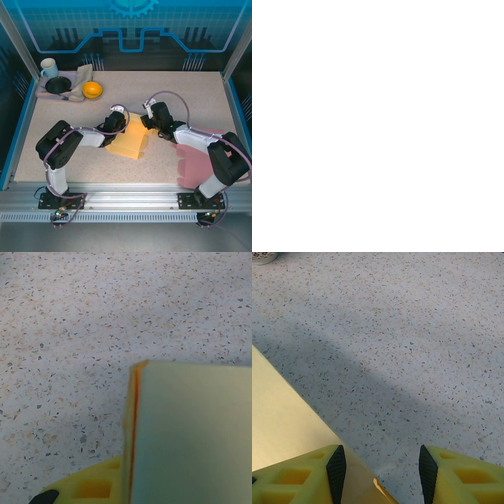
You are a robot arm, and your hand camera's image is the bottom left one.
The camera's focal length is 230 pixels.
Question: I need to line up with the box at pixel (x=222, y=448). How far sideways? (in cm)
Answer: right 1.6

